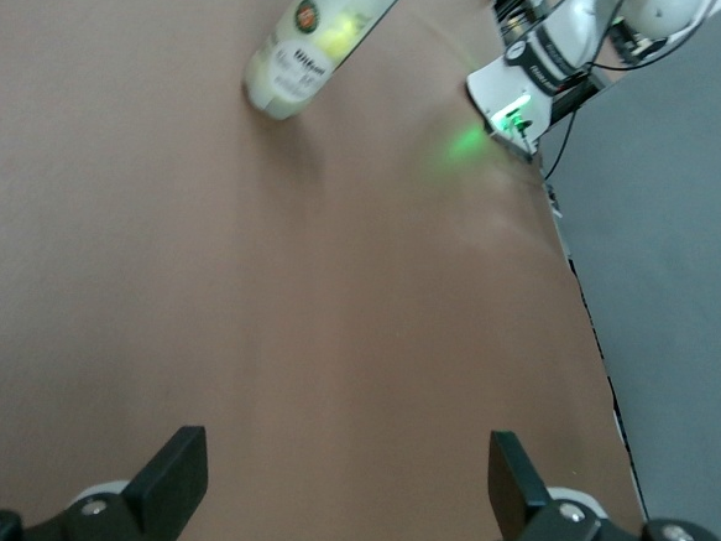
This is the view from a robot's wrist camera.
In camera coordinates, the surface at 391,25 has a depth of 87.1 cm.
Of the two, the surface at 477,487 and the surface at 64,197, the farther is the surface at 477,487.
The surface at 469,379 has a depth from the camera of 56.6 cm.
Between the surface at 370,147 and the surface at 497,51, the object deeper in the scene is the surface at 497,51.
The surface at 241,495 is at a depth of 33.9 cm.
